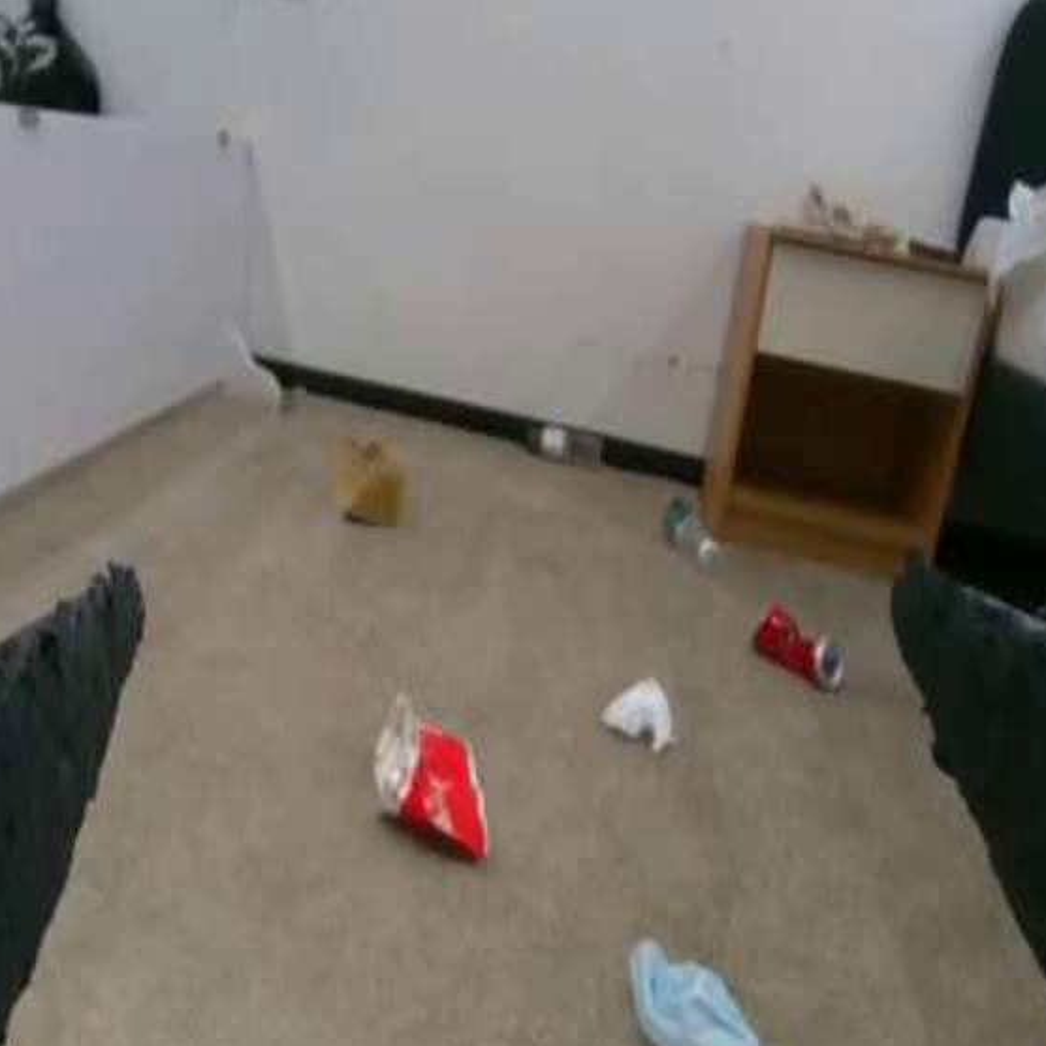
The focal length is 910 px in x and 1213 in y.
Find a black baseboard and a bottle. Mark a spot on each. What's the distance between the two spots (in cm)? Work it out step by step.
Black baseboard: at (482, 420), depth ~ 207.2 cm
Bottle: at (683, 529), depth ~ 163.4 cm
Gap in the image plane ~ 40.2 cm
Depth gap = 207.2 - 163.4 = 43.8 cm
Total distance = sqrt(gap in the image plane**2 + depth gap**2) = sqrt(40.2**2 + 43.8**2) = 59.5 cm
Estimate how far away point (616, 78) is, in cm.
187.2
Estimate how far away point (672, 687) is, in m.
1.185
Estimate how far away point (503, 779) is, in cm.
95.6
